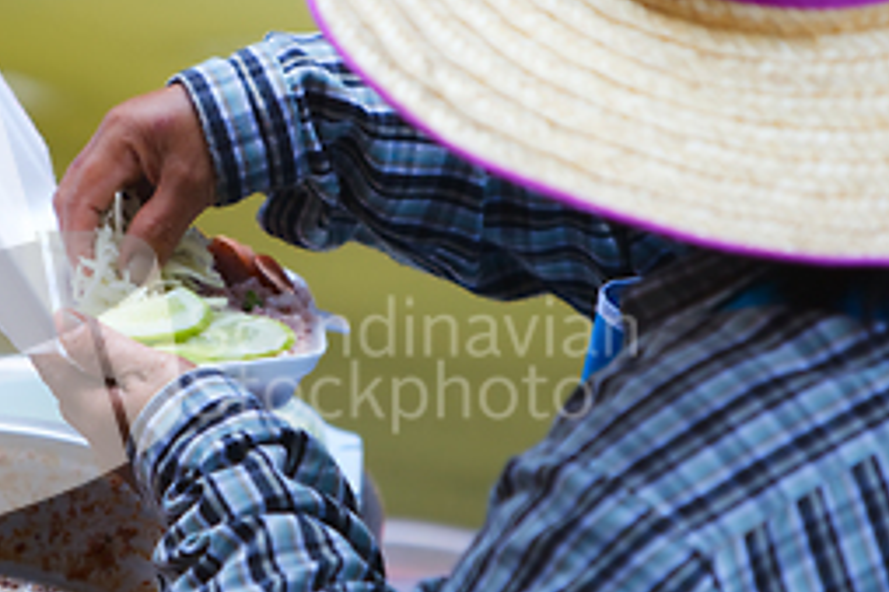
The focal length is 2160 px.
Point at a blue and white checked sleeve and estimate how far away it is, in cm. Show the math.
Position in the image: (393, 180)
Opposite edges: (176, 78), (638, 274)
Apparent size = √((638 - 176)² + (274 - 78)²) = 502 px
True size ≈ 29.9 cm
Depth = focal length × true size / apparent size = 2160 × 29.9 / 502 = 128.7 cm
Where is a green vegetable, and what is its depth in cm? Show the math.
Position in the image: (236, 338)
Opposite edges: (176, 348), (292, 334)
Apparent size = √((292 - 176)² + (348 - 334)²) = 117 px
True size ≈ 6.3 cm
Depth = focal length × true size / apparent size = 2160 × 6.3 / 117 = 116.3 cm
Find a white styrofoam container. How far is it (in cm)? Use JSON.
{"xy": [22, 211], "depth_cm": 116.4}
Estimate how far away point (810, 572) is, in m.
0.871
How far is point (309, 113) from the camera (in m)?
1.291
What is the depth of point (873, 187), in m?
0.887
